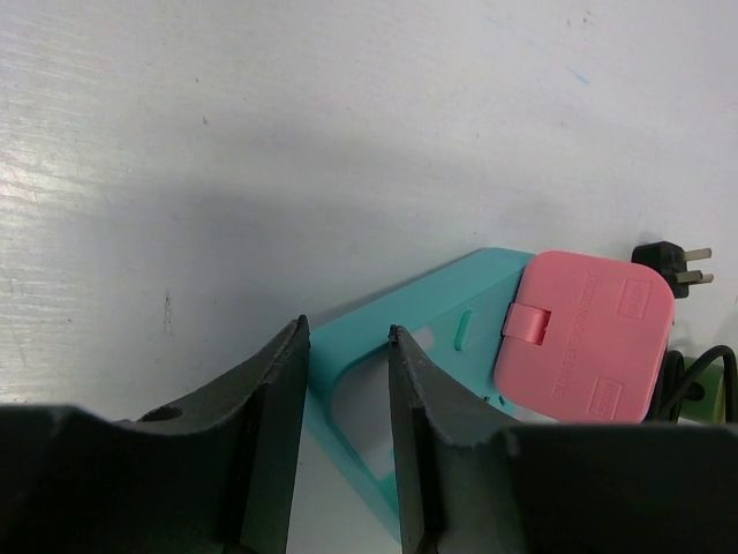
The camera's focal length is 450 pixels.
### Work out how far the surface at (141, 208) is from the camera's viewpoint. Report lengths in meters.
0.153

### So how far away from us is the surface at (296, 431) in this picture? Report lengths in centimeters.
12.7

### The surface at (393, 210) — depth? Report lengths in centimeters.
20.1

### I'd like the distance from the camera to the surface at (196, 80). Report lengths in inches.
6.2

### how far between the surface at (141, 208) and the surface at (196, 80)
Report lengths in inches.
1.9

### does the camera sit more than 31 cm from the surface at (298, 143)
no

